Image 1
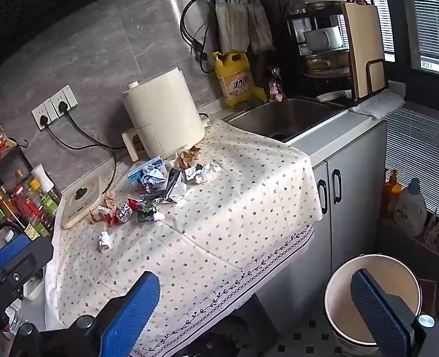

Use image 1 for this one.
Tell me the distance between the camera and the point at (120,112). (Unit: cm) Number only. 84.9
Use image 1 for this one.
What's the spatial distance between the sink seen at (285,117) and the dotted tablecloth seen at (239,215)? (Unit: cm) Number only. 57.9
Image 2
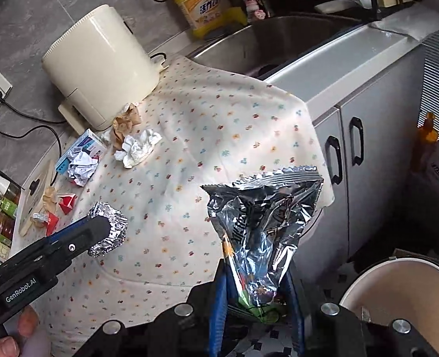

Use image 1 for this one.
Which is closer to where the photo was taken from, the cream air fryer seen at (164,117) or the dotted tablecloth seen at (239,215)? dotted tablecloth
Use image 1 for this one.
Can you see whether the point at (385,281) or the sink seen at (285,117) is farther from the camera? sink seen at (285,117)
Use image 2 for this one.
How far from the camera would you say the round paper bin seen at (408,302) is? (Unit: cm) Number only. 36.2
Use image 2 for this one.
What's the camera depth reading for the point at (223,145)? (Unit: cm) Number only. 28.0
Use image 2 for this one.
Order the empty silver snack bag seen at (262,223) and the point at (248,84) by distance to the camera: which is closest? empty silver snack bag seen at (262,223)
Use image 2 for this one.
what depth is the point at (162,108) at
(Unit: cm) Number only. 43.9
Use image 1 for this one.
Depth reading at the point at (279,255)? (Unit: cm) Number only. 60.8
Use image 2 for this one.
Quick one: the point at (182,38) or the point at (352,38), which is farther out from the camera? point at (182,38)
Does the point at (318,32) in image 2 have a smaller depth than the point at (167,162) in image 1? Yes
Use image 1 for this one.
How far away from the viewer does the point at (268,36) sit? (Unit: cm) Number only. 86.7
